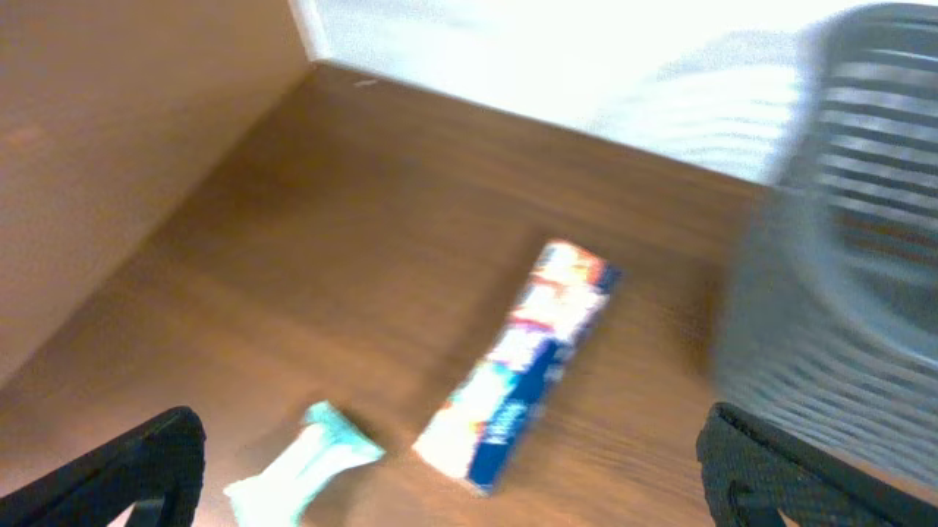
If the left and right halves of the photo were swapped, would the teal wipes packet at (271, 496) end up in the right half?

yes

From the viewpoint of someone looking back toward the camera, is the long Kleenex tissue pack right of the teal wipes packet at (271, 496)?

no

